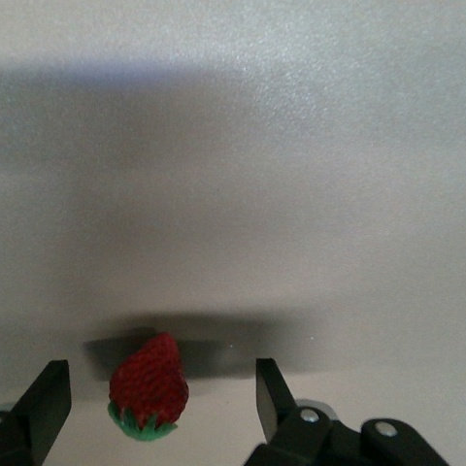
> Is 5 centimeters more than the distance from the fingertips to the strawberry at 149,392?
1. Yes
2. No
1
